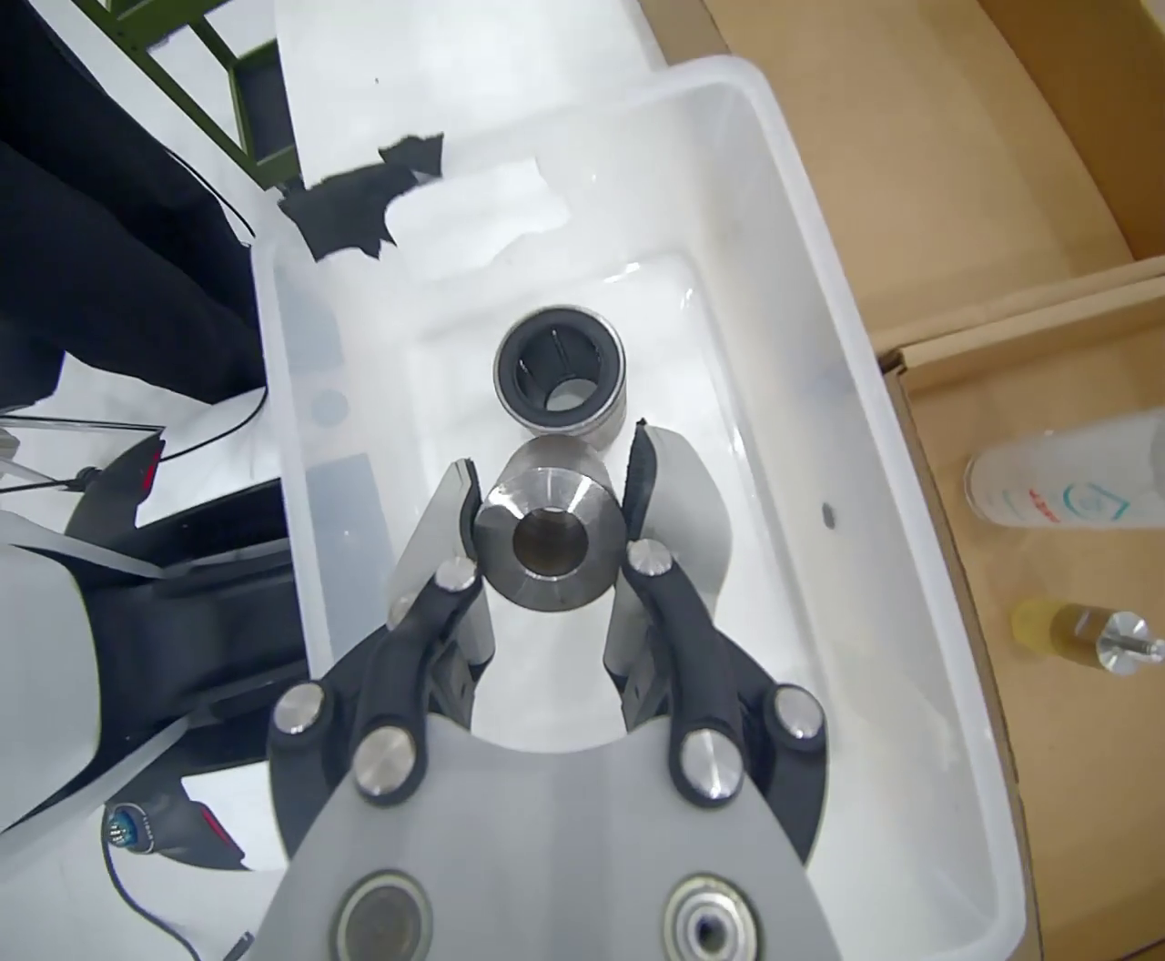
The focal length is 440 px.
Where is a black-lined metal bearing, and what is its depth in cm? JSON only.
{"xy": [561, 377], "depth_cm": 20.7}
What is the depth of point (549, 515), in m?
0.107
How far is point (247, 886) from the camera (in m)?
0.781
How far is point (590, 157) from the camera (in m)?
0.171
